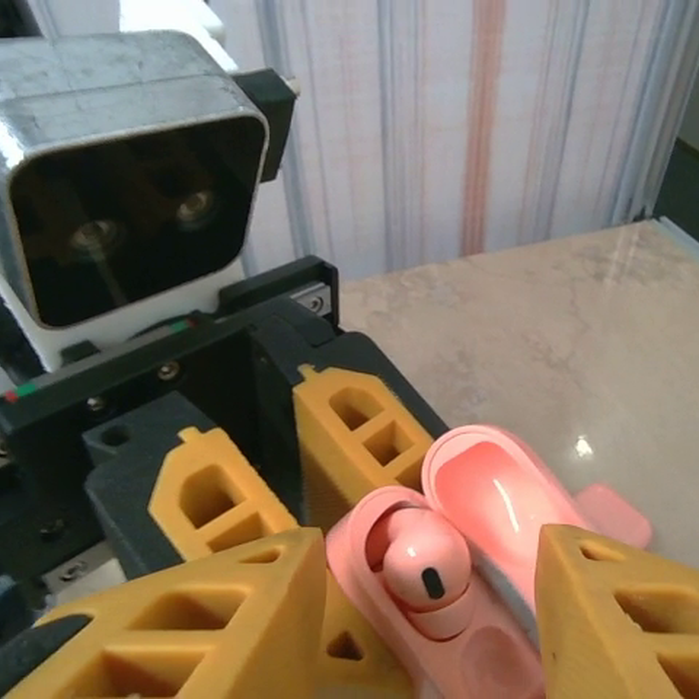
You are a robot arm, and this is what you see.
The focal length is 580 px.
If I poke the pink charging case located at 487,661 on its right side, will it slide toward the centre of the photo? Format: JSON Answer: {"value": "yes"}
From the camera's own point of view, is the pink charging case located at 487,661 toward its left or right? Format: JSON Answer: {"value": "right"}
